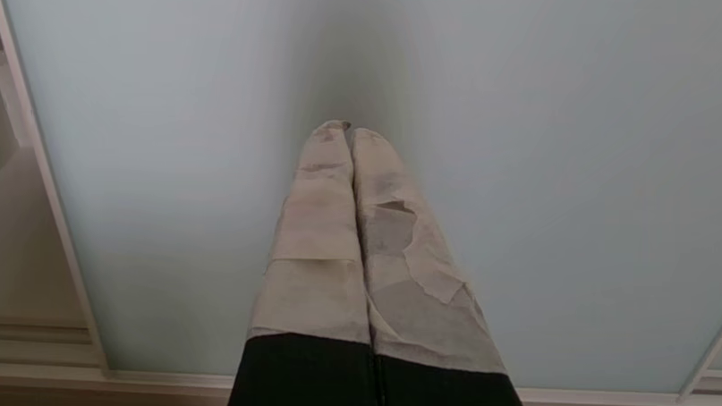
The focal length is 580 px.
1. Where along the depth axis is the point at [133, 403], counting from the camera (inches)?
approximately 31.8 inches
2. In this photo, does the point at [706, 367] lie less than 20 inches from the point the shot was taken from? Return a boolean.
false
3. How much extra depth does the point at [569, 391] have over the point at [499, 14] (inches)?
approximately 13.2 inches
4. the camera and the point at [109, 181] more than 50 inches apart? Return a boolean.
false
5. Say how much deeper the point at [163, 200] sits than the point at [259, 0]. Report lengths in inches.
approximately 5.0 inches
